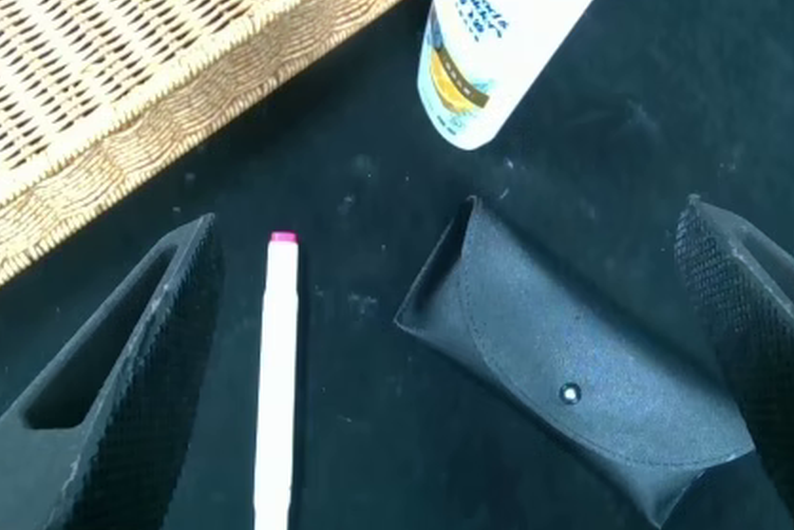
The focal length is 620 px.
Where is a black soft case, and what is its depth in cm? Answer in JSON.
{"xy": [576, 367], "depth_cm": 27.0}
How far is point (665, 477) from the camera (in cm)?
28.1
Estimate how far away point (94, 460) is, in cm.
7.1
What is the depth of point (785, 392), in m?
0.088
